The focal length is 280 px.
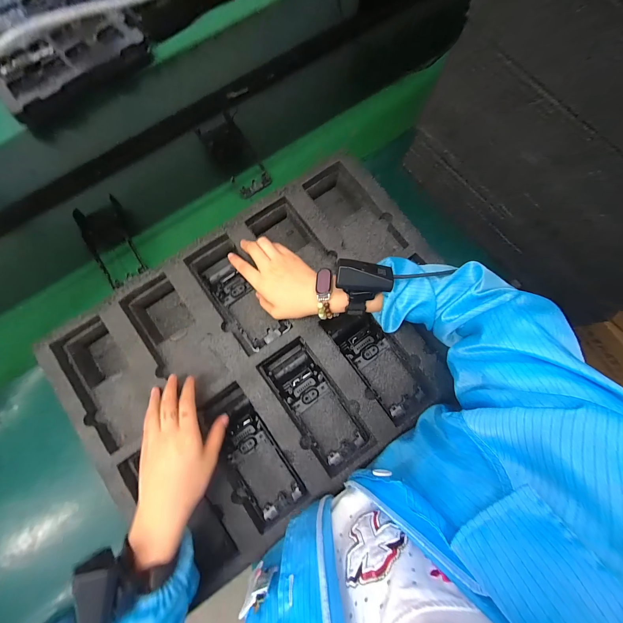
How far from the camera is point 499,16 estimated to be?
32.7 centimetres

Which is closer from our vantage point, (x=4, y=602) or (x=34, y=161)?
(x=4, y=602)

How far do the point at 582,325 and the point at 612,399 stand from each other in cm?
33.5

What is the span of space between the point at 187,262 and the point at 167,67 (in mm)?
587

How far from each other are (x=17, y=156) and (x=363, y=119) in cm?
76.4

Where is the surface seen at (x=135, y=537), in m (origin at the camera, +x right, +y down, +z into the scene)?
(-0.181, 0.232, 0.290)

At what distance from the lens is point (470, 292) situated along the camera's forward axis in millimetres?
341

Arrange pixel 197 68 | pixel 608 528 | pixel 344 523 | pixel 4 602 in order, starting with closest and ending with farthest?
pixel 608 528
pixel 344 523
pixel 4 602
pixel 197 68

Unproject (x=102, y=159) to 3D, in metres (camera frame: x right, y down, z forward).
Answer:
(-0.446, -0.325, 0.603)

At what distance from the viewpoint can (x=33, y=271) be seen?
0.650 m

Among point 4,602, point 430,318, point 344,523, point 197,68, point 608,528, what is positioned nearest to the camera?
point 608,528

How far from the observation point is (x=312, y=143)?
1.973 ft

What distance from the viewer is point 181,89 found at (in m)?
0.744

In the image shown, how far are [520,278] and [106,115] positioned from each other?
3.135 feet

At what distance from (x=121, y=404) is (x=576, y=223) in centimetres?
72.0

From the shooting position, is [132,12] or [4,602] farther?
[132,12]

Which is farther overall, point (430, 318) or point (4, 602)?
point (4, 602)

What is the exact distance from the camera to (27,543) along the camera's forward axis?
0.462 meters

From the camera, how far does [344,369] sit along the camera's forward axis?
1.376 ft

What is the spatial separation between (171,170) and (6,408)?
576mm

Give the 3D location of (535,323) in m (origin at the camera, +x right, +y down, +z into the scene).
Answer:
(0.219, 0.012, 0.276)

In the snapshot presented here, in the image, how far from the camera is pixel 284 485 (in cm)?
40.8

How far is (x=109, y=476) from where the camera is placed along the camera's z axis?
0.386m
